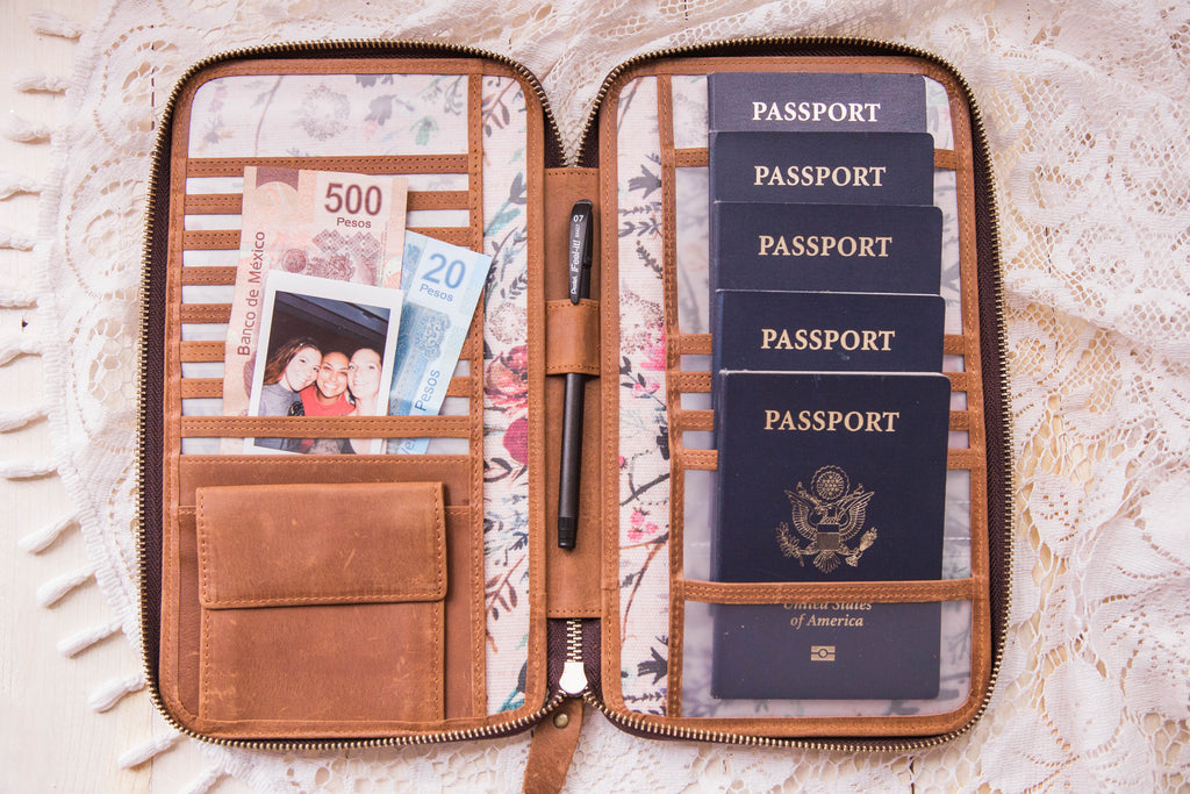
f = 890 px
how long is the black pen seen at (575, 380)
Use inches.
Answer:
I'd guess 5.3 inches.
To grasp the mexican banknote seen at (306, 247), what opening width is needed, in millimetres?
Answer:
I'd estimate 66 millimetres.
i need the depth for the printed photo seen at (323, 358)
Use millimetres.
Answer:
The depth is 336 millimetres.
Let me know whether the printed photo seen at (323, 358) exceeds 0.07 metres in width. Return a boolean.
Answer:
False
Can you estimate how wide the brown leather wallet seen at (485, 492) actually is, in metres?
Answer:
0.331 metres wide.
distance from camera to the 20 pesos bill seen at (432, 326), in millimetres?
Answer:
The 20 pesos bill seen at (432, 326) sits about 343 millimetres away.
